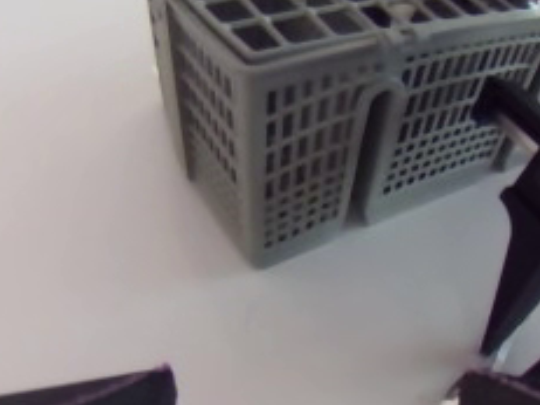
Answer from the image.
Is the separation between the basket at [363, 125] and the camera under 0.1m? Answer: no
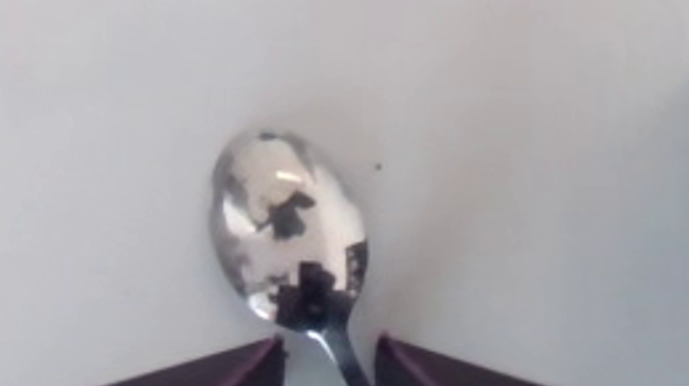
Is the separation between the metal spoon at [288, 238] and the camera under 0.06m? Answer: no
